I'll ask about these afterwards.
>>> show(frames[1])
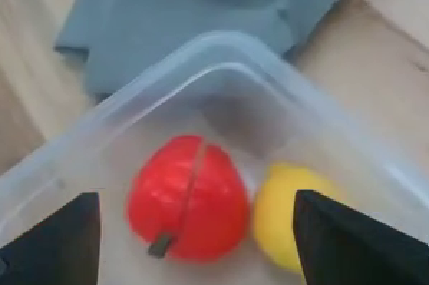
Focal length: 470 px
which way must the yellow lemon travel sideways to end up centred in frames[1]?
left
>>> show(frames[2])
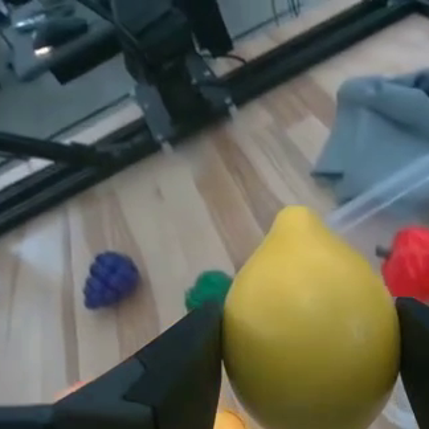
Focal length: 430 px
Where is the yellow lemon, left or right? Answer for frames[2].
right
